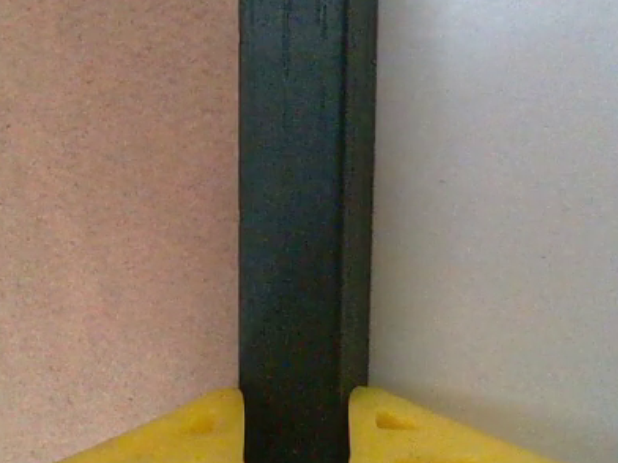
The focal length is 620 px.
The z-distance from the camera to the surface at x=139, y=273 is 4.3 inches.
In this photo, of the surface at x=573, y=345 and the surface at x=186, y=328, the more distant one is the surface at x=186, y=328.
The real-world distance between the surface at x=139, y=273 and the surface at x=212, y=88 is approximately 1.4 inches.
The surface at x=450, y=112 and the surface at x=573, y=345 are 1.4 inches apart.
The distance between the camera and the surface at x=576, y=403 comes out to 3.4 inches.
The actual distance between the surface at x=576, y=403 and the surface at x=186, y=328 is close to 2.4 inches.
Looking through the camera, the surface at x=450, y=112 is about 3.4 inches away.
